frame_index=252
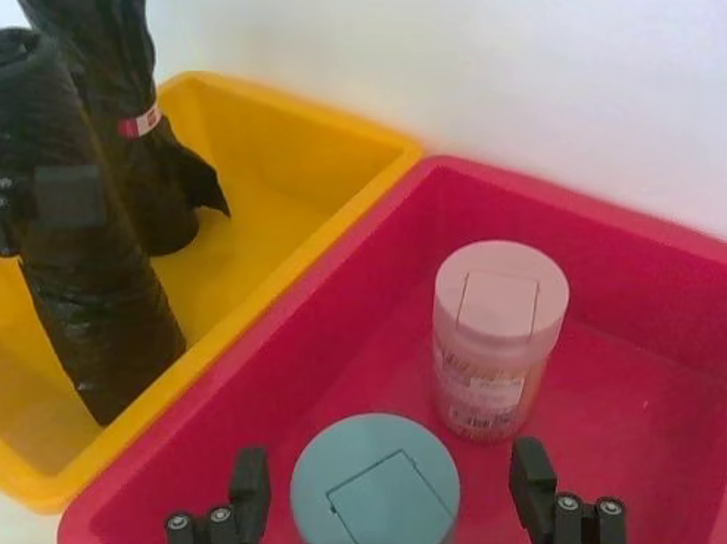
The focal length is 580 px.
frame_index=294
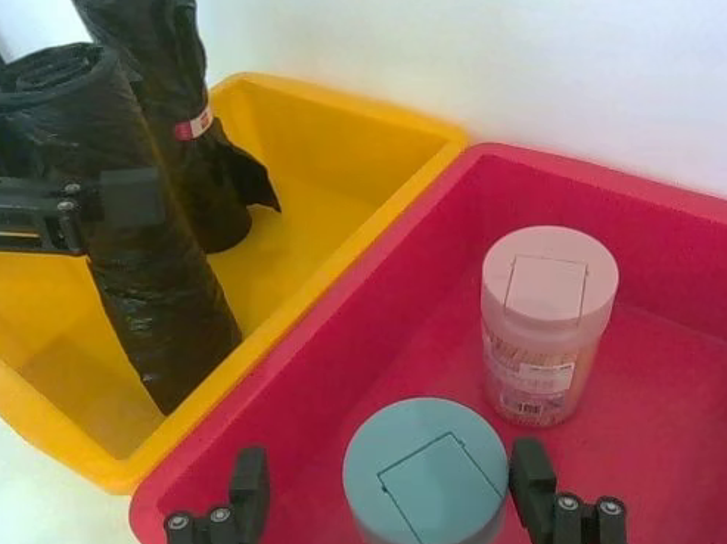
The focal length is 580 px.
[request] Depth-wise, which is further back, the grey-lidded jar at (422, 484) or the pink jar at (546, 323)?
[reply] The pink jar
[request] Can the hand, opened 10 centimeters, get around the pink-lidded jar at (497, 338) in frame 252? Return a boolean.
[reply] True
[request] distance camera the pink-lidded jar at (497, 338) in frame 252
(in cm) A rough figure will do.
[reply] ~20 centimeters
